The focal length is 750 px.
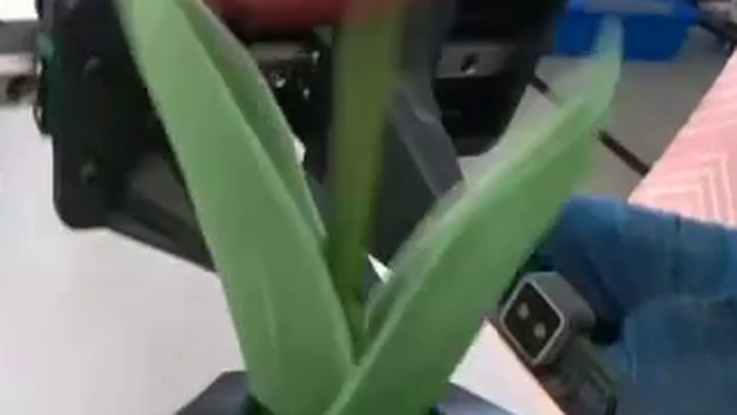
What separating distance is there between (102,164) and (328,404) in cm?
8.9

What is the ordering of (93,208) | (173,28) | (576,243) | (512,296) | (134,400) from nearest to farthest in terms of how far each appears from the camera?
1. (173,28)
2. (93,208)
3. (134,400)
4. (512,296)
5. (576,243)

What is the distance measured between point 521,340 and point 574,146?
429 mm

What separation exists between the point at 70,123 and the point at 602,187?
2.43 metres

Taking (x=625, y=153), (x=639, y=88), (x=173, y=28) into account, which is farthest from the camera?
(x=639, y=88)

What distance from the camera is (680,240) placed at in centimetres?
87.8

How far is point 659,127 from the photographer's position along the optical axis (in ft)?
9.45

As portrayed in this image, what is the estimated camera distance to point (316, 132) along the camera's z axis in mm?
184

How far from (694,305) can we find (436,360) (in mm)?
769

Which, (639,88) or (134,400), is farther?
(639,88)

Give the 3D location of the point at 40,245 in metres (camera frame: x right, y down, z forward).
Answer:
(-0.225, 0.025, 0.487)

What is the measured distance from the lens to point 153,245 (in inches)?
6.43

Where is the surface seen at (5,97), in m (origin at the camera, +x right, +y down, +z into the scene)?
(-0.076, -0.023, 0.151)

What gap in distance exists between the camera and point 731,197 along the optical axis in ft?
7.12

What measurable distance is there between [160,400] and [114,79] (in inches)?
11.87

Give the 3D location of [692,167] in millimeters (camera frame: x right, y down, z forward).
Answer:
(900, -105, 2270)

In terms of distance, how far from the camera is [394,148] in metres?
0.16

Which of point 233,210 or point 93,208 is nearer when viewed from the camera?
point 233,210

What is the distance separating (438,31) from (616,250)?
2.348ft

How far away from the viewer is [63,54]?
5.55 inches

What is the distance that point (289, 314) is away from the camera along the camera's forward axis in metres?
0.09

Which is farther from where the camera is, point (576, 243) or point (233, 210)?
point (576, 243)

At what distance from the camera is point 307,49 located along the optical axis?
0.18 meters
